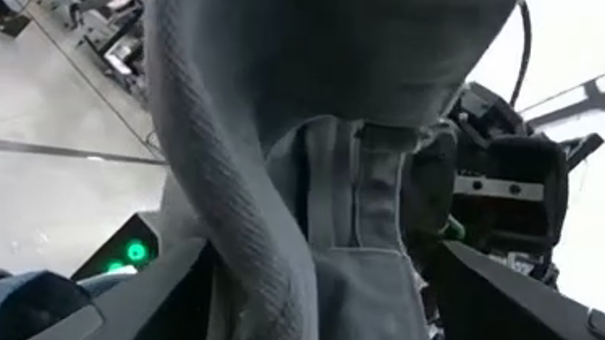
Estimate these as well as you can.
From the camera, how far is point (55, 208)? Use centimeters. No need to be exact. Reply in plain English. The camera sees point (55, 208) at a depth of 283 cm.
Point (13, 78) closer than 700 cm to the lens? yes
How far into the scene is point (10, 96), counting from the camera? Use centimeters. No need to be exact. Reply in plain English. The z-distance from the camera to point (10, 96) is 344 cm.
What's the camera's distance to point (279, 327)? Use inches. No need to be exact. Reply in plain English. In camera coordinates, point (279, 327) has a depth of 4 in.
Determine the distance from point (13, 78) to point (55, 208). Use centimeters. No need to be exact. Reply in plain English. The segment joining point (13, 78) and point (55, 208) has a length of 144 cm.
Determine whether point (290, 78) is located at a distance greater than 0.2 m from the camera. no
